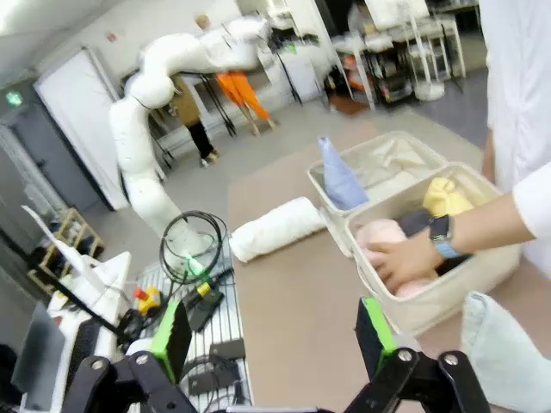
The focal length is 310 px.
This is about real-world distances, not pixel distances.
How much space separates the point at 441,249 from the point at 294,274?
1.214ft

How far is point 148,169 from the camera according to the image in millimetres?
895

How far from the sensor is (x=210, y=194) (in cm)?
310.6

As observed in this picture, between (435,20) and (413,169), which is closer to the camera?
(413,169)

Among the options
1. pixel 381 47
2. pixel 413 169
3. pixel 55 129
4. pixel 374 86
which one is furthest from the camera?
pixel 55 129

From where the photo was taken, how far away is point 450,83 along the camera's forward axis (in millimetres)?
2967

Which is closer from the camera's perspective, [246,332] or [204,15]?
[246,332]

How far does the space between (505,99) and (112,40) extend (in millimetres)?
4541

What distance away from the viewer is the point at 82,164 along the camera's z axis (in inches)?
148.32

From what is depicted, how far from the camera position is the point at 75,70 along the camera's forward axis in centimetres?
314.2

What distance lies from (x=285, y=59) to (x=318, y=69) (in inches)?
20.71

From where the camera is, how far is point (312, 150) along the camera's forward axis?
1117 mm

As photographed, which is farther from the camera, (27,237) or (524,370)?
(27,237)

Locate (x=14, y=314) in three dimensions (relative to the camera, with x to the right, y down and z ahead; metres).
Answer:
(-2.179, 0.846, 1.842)

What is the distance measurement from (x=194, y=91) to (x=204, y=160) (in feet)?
3.42

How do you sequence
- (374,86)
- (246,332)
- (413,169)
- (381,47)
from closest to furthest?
(246,332) < (413,169) < (381,47) < (374,86)

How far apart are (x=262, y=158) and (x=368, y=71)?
4.772ft

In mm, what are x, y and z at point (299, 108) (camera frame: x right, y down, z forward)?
(307, -1373, 3969)

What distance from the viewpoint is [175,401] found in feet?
0.25

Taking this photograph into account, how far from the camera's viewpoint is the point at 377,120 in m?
2.93

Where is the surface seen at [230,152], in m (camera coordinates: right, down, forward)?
(-0.553, -0.730, 3.723)

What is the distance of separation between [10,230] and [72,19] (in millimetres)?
2805

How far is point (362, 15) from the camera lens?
3.19 metres
